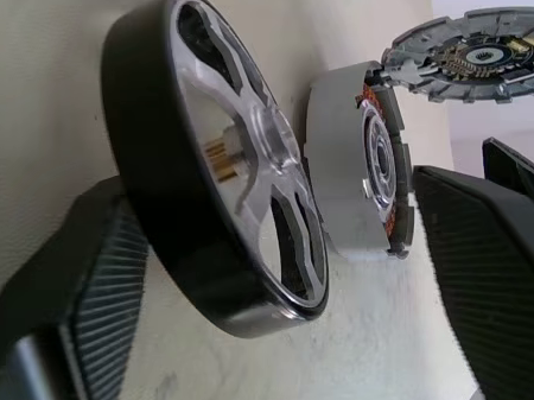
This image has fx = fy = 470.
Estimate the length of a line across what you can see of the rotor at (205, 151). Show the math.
Real span ≈ 6.9 cm
Edges: (152, 1), (269, 331)
Apparent span = √((269 - 152)² + (331 - 1)²) = 350 px
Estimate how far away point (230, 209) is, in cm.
7.8
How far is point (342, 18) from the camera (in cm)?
29.2
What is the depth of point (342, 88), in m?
0.211
